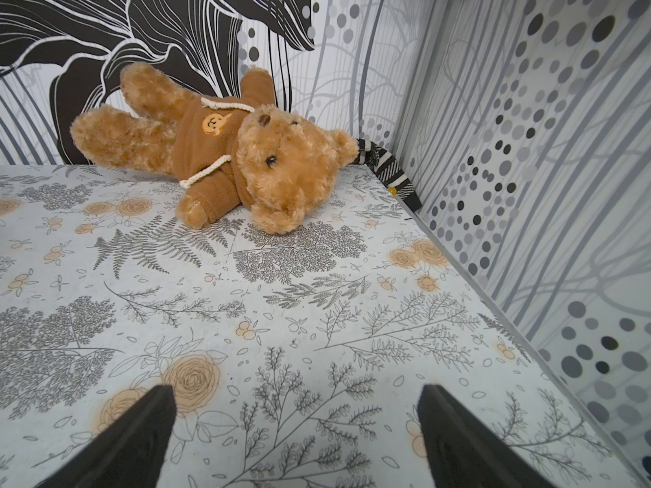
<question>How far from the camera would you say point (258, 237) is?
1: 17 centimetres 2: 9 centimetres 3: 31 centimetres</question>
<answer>3</answer>
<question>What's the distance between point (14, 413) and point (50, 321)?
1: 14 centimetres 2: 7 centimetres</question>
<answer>2</answer>
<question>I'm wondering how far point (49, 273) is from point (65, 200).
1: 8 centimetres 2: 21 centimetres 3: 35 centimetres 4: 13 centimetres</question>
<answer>4</answer>
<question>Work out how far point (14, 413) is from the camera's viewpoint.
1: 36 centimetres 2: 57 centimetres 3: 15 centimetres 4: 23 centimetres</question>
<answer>3</answer>
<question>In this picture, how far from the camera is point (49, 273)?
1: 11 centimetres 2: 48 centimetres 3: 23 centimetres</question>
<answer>3</answer>
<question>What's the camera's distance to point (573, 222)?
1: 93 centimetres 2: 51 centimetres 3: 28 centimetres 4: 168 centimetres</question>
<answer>3</answer>
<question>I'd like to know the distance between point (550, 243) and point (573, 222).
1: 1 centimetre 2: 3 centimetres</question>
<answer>2</answer>
